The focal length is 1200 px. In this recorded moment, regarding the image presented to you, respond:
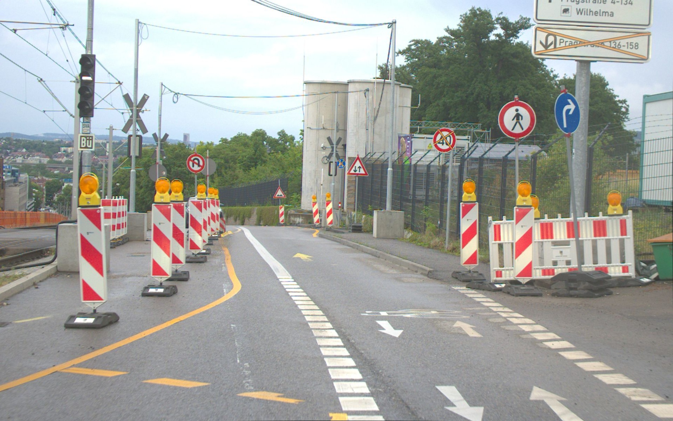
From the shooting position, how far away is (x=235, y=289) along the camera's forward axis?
18.0 m

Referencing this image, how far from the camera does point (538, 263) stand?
17.5 metres

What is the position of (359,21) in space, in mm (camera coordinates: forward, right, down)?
(33776, 717, -5152)

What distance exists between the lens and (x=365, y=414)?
26.5 feet

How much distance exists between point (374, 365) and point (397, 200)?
27244 millimetres

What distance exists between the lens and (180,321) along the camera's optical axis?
44.1 ft

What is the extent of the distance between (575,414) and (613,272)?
385 inches

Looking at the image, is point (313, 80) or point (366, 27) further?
point (313, 80)

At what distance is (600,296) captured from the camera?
54.7 ft

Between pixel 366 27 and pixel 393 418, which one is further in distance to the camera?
pixel 366 27

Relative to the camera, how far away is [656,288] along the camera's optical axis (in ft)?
55.8

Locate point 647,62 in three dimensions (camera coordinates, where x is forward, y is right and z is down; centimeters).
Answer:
(2121, 554, -253)

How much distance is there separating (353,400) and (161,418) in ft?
4.91

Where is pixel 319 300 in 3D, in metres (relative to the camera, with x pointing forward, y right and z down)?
(16.10, -0.20, 1.26)

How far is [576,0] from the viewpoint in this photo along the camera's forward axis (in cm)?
1884

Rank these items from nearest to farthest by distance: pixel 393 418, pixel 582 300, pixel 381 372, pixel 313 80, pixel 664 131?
pixel 393 418 < pixel 381 372 < pixel 582 300 < pixel 664 131 < pixel 313 80

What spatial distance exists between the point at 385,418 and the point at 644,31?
1256 centimetres

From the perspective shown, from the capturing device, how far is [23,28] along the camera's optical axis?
30904mm

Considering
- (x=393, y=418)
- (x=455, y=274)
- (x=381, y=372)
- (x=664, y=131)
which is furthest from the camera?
(x=664, y=131)

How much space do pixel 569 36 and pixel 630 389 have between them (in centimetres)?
1066

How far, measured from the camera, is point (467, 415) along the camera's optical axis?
806 centimetres

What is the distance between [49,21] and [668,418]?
25.6 m

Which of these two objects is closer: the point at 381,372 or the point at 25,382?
the point at 25,382
